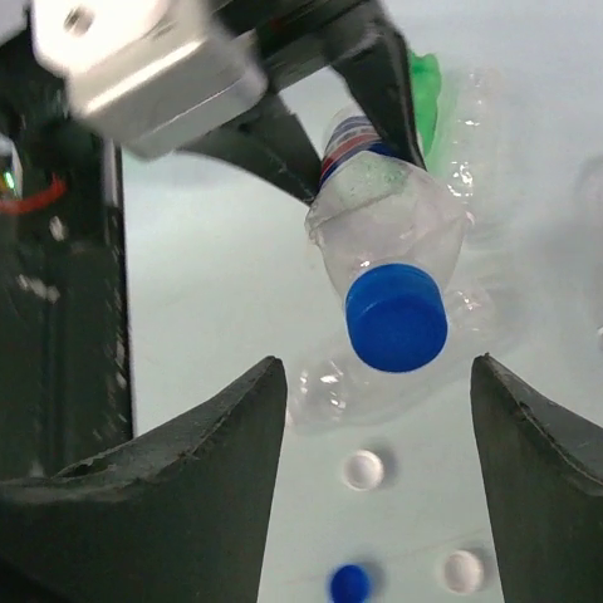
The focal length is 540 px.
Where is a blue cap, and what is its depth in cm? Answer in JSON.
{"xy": [395, 315], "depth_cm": 15.6}
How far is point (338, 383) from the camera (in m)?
0.464
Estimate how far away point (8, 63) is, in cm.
38.4
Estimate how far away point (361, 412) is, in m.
0.457
